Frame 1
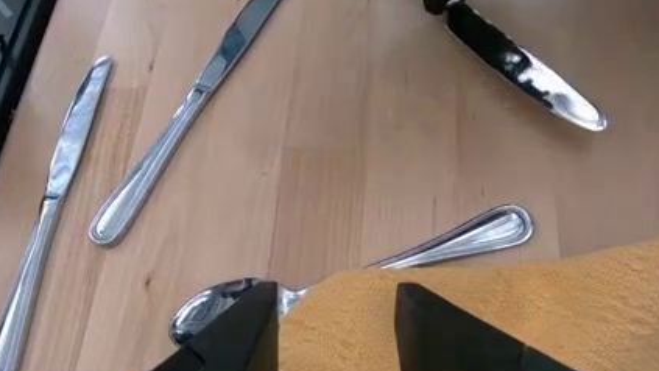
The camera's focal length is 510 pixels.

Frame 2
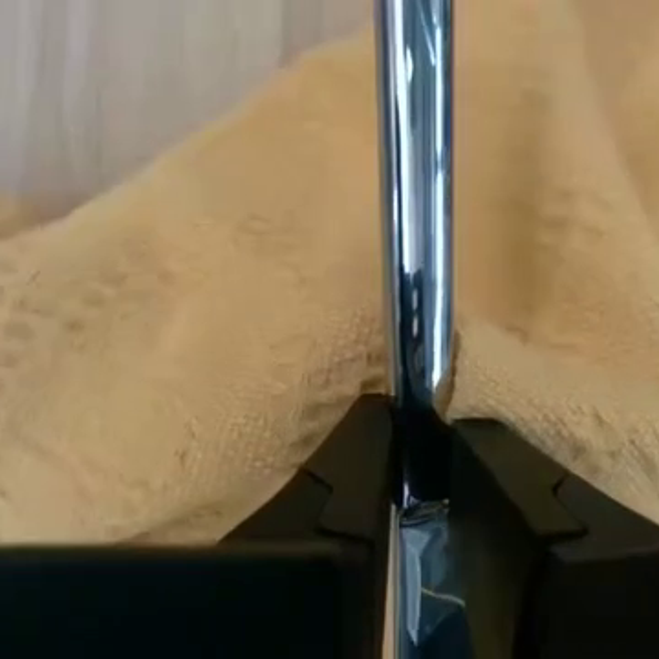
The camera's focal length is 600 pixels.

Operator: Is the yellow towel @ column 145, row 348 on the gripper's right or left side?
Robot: Left
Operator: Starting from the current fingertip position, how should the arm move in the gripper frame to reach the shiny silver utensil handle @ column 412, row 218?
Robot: Left by 2 millimetres, up by 39 millimetres and back by 5 millimetres
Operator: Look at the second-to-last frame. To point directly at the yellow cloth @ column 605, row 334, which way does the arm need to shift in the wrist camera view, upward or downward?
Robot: Down
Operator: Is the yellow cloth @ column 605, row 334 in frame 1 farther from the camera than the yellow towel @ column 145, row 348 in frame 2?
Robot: Yes
